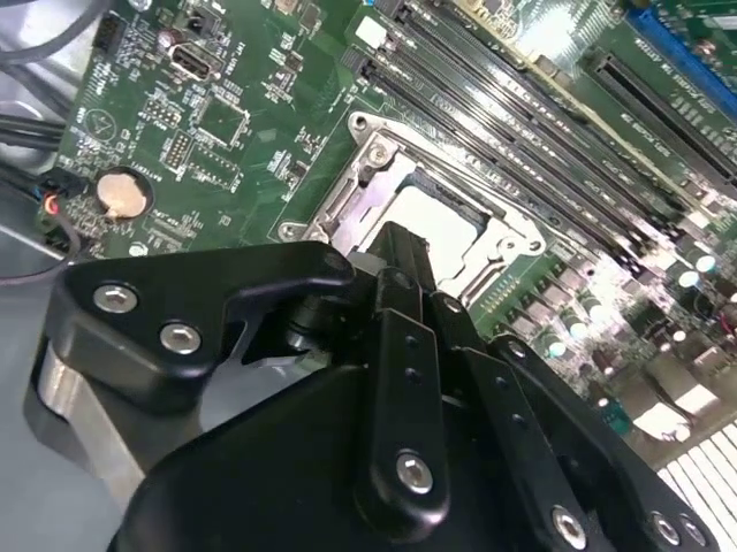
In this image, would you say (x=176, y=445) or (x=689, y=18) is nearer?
(x=176, y=445)

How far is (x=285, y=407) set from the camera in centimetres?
7.2

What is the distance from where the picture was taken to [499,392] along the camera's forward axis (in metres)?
0.090

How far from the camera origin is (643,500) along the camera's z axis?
8.1cm

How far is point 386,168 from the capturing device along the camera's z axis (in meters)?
0.184

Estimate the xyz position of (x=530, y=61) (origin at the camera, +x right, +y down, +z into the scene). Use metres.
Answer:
(0.061, -0.079, 0.169)

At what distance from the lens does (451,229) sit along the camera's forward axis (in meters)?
0.194

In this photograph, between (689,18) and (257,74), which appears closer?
(689,18)

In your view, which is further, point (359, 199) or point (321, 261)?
point (359, 199)

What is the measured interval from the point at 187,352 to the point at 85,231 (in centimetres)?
17.2

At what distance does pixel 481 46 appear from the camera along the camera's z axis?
0.542 feet

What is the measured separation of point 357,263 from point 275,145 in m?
0.081

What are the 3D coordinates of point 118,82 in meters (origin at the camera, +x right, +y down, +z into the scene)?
(-0.096, -0.074, 0.174)

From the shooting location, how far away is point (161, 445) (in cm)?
6.5

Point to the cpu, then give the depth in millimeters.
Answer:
[437,236], 196 millimeters

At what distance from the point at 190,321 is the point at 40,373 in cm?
2.6

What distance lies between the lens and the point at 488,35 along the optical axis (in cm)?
16.4

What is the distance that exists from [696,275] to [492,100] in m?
0.125
